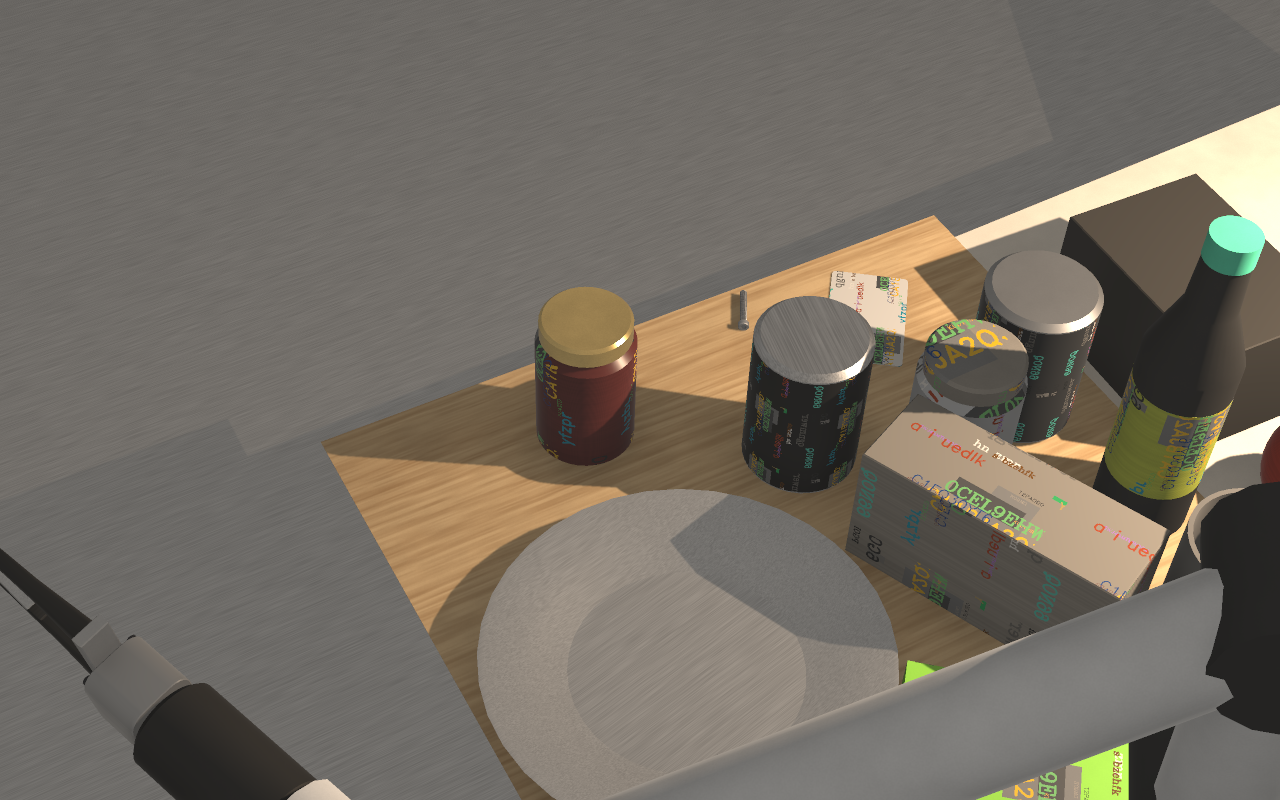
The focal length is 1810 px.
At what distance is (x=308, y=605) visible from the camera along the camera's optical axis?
198.6 cm

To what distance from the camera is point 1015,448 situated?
3.471 ft

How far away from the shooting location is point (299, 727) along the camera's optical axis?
188.2 centimetres

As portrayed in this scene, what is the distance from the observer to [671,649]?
1062mm

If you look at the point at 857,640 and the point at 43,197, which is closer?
the point at 857,640

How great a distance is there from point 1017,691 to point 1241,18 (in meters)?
2.355

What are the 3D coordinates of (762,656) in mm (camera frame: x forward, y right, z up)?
(1061, 72, -150)

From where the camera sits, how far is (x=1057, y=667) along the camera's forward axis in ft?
2.161

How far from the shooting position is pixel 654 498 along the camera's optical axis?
111.7cm

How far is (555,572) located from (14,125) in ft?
5.651

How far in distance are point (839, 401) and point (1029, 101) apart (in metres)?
1.653

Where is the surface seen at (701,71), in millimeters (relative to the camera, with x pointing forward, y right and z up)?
(2644, 90, 480)

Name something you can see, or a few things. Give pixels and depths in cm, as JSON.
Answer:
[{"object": "bolt", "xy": [743, 311], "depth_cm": 125.0}, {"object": "plate", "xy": [672, 638], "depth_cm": 106.7}]

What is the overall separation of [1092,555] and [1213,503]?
80 millimetres

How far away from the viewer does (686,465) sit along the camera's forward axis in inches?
45.78

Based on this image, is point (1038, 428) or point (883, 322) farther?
point (883, 322)

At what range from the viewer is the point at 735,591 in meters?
1.092
